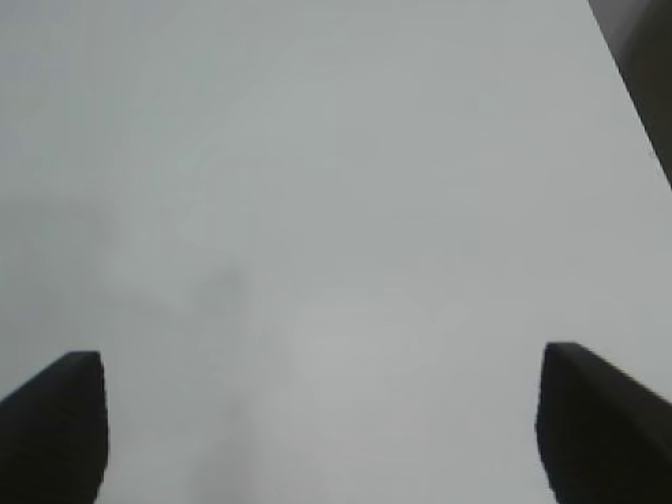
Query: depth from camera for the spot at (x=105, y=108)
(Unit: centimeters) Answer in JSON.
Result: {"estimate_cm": 47.4}
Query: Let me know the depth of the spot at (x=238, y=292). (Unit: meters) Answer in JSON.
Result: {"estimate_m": 0.397}
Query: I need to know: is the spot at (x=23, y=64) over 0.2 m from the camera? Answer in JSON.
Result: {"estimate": true}
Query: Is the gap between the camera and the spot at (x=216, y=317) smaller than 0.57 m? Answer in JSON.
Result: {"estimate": true}
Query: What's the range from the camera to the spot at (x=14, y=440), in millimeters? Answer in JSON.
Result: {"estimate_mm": 87}
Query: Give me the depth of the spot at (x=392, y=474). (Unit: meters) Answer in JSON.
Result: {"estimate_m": 0.345}
